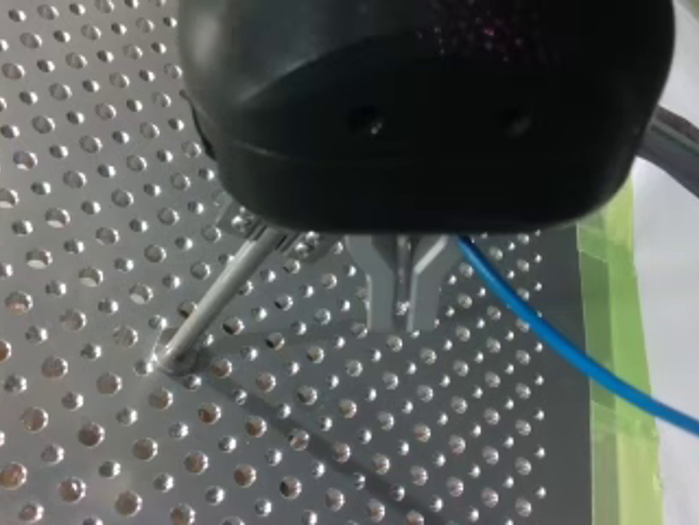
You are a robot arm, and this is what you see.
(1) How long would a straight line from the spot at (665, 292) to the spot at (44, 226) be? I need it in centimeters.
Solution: 38.0
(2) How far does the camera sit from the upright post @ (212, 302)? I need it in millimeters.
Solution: 223
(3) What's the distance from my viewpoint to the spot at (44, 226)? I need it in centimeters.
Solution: 26.8
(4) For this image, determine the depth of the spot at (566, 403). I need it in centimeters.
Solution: 36.2
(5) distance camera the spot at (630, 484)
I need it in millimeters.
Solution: 356
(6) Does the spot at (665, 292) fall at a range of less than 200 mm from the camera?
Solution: No
